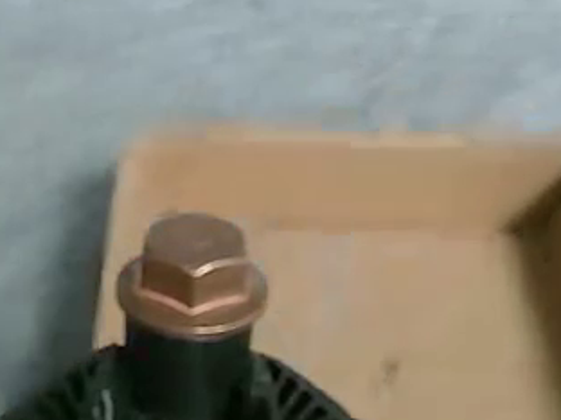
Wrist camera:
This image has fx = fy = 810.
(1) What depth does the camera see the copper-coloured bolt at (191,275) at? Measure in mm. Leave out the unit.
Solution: 107
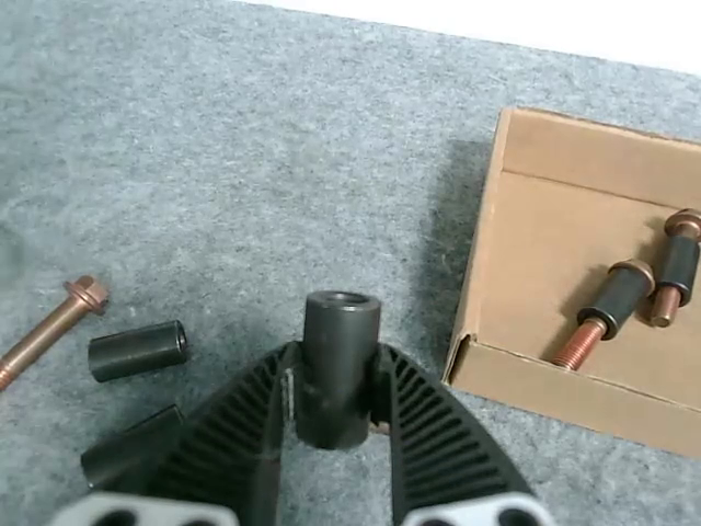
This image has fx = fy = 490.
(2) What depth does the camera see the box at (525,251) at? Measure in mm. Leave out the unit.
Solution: 251
